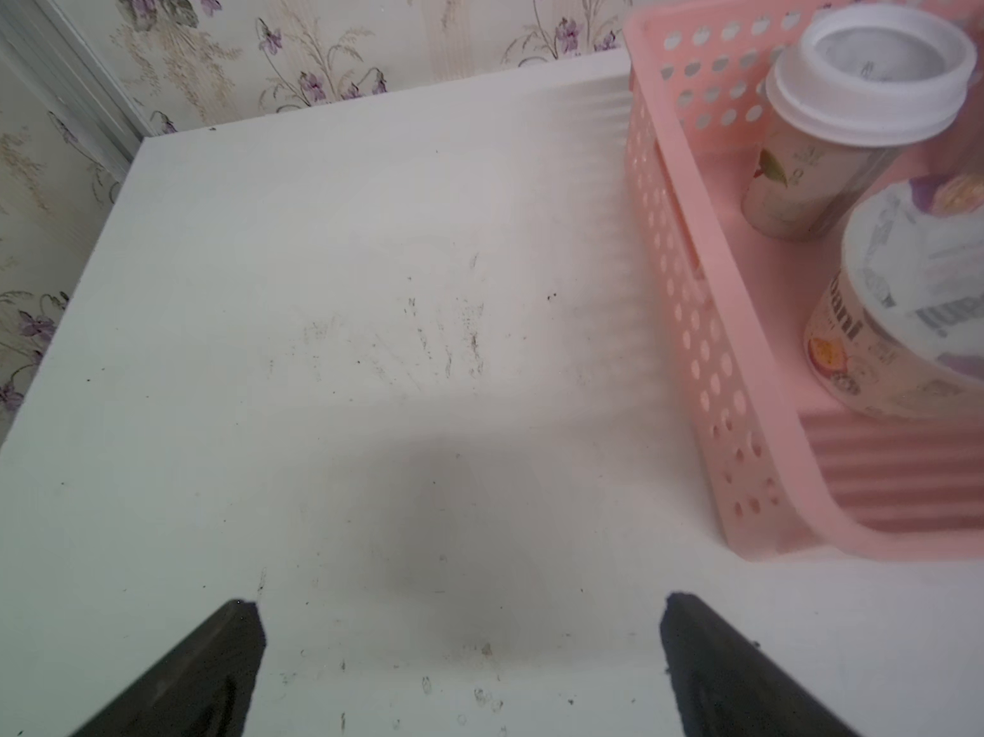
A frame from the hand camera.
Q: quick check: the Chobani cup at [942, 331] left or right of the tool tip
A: Right
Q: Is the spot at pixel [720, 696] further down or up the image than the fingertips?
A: Down
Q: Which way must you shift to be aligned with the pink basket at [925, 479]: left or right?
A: Right
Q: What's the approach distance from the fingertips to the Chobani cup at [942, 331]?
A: 0.076 m
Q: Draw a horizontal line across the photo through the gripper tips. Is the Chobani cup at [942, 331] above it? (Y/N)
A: Y
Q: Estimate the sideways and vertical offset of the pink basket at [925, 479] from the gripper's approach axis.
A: Right: 0.194 m and down: 0.030 m
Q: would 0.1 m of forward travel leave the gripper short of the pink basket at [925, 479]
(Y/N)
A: N
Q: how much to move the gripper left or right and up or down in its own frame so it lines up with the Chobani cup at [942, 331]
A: Right: 0.166 m and up: 0.034 m
